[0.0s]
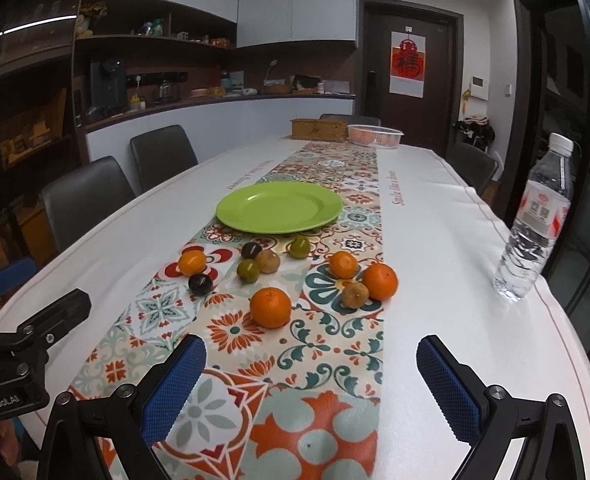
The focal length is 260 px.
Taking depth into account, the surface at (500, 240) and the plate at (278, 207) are 17 inches apart.
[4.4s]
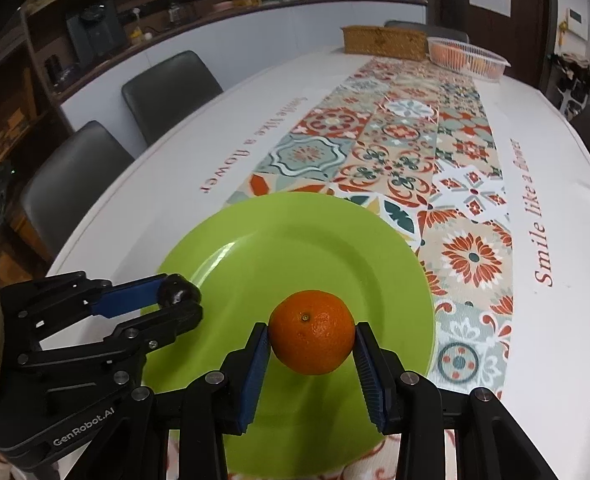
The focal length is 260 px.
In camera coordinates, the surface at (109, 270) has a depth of 10 inches.
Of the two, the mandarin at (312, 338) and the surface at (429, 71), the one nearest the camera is the mandarin at (312, 338).
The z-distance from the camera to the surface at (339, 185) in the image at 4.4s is 10 inches.
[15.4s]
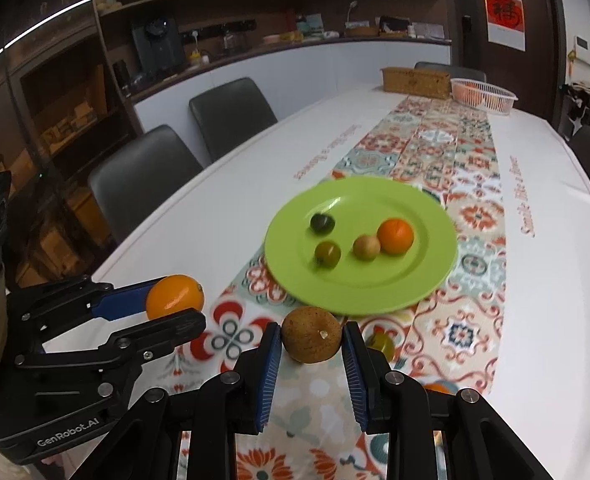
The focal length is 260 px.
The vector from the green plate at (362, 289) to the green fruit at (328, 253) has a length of 2 inches.
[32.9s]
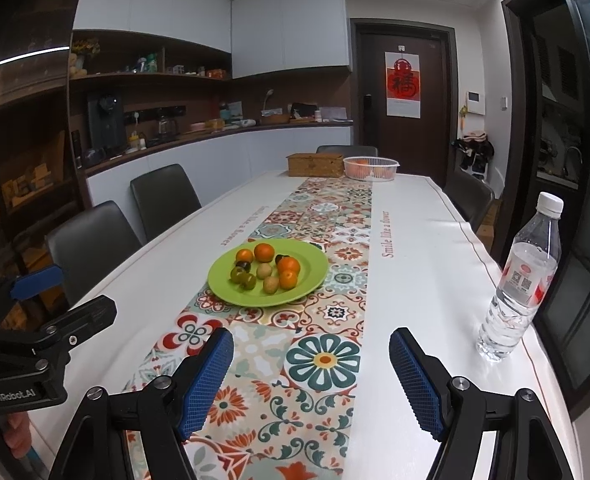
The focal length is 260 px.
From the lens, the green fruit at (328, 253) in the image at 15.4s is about 10 inches away.
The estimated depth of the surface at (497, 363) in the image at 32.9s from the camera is 9 inches.
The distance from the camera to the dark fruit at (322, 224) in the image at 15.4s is 12 inches.
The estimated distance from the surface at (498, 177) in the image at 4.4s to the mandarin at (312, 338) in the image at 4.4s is 11 inches.
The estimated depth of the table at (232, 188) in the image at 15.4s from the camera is 18 inches.
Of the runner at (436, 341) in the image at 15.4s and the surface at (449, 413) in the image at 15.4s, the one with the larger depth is the runner at (436, 341) in the image at 15.4s.
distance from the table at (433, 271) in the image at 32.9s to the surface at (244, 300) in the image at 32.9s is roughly 14 inches
